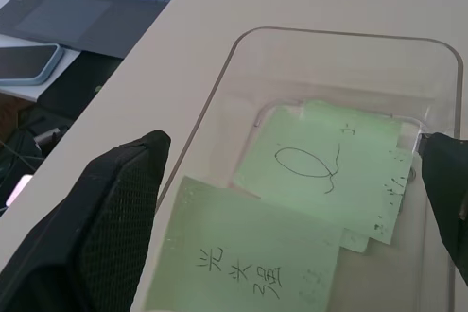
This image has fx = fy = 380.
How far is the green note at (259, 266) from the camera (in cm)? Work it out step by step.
Actual size ≈ 7.3 cm
Opposite edges: (164, 243), (331, 285)
Size in the image = √((331 - 164)² + (285 - 243)²) = 172 px
Distance from the camera = focal length · actual size / size in the image = 380 · 7.3 / 172 = 16.1 cm
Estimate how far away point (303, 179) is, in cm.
17.9
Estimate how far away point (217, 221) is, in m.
0.170
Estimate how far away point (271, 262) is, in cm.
15.5
